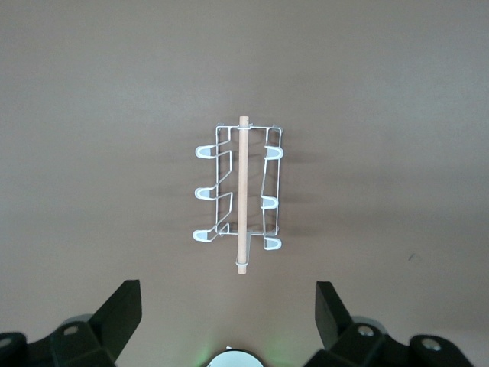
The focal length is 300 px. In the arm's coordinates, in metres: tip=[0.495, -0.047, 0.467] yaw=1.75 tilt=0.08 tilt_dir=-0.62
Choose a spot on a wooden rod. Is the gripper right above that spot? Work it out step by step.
Wooden rod: pixel (243, 118)
Where the gripper would land: (255, 183)
Offset right in the image ≈ -0.011 m
Offset up in the image ≈ 0.121 m
Image right, in the arm's axes = (cos(yaw), sin(yaw)) = (cos(1.75), sin(1.75)) = (-0.178, 0.984)
Image up, in the arm's axes = (-sin(yaw), cos(yaw)) = (-0.984, -0.178)
Move = offset right × image right + offset up × image up = -0.011 × (-0.178, 0.984) + 0.121 × (-0.984, -0.178) = (-0.117, -0.032) m
Goal = tip + move = (0.495, -0.047) + (-0.117, -0.032) = (0.378, -0.079) m
Length of the move = √((-0.117)² + (-0.032)²) = 0.121 m
Lined up (within 0.02 m)? 0.121 ≥ 0.02, so no
